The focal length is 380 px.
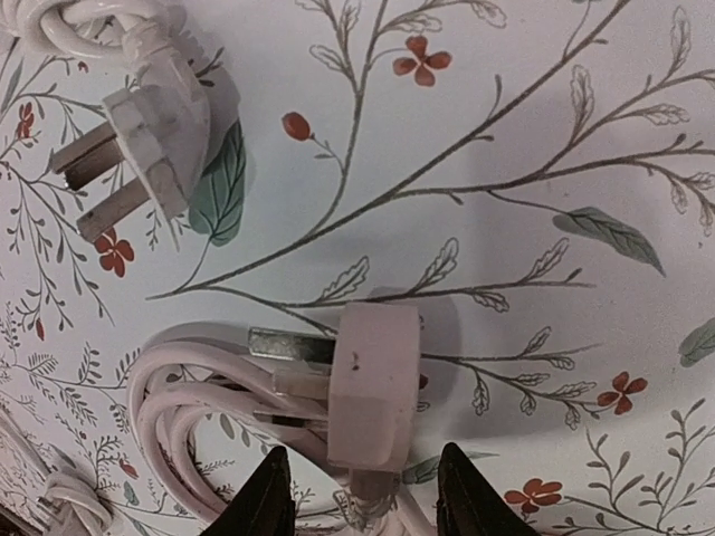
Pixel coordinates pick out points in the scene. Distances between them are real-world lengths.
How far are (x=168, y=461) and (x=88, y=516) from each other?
0.113 metres

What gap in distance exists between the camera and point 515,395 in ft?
0.307

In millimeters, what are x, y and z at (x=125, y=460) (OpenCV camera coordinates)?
(-113, 94, 144)

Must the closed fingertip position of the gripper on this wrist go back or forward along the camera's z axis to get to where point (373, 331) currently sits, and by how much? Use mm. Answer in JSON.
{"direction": "back", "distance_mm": 21}

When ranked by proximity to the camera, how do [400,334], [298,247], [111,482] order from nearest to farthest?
[400,334]
[298,247]
[111,482]

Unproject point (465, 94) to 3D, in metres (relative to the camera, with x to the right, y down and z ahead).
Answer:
(0.024, -0.038, 0.077)

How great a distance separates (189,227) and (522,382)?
0.331 feet

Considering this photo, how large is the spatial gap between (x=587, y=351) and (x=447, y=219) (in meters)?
0.052

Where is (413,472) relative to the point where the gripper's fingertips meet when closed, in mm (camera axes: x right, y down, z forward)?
(16, 13, 14)

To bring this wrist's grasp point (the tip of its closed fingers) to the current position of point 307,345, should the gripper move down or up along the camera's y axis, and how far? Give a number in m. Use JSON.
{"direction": "up", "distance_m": 0.033}

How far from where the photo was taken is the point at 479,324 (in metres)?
0.090

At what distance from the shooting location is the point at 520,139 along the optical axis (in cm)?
7.7

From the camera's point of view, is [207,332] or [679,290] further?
[207,332]

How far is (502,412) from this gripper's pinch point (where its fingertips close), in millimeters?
40

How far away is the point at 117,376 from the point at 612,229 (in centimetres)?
17.2

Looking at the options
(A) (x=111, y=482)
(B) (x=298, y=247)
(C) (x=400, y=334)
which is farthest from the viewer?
(A) (x=111, y=482)

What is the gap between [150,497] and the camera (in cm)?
14.9

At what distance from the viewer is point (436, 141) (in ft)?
0.266

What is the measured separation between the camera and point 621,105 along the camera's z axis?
0.069 metres

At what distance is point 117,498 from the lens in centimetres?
16.1

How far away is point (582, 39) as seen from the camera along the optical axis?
6.7 centimetres

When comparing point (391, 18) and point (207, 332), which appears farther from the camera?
point (207, 332)

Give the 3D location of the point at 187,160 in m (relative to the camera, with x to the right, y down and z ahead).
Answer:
(-0.036, -0.022, 0.073)

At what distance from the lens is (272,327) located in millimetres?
103

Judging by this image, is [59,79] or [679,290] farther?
[59,79]

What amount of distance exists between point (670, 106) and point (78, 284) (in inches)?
7.67

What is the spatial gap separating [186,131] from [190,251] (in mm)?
40
